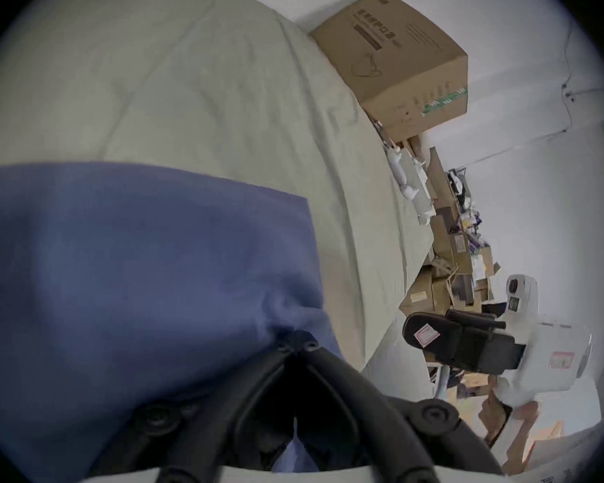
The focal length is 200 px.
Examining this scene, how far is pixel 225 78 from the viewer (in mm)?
151

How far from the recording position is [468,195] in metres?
1.921

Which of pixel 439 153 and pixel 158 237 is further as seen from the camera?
pixel 439 153

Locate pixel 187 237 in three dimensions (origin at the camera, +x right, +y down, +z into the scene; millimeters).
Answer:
(-60, -2, 95)

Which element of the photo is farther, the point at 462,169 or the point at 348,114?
the point at 462,169

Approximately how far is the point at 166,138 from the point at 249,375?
5.50 inches

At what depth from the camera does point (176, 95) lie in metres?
0.109

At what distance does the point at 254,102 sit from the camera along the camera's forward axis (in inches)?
6.79

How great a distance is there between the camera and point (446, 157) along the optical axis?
80.52 inches

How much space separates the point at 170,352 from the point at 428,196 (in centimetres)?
86.1

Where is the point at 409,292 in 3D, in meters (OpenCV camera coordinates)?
(0.645, 0.301, 1.082)

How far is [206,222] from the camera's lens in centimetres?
10.6

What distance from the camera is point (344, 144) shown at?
31.1cm

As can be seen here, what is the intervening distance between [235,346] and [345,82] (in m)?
0.903

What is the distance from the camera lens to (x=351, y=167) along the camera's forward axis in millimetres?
298

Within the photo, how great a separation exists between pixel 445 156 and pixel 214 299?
2.937m

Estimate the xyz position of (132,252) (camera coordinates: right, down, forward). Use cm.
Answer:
(-7.7, 0.4, 7.1)

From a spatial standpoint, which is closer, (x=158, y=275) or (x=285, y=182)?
(x=158, y=275)

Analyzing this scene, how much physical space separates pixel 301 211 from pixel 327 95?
337 millimetres

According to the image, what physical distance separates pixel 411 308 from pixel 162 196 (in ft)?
4.332

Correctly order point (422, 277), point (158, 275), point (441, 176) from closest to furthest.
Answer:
point (158, 275) → point (422, 277) → point (441, 176)

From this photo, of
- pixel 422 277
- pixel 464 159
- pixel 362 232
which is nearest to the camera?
pixel 362 232

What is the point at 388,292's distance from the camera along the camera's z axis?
0.886ft
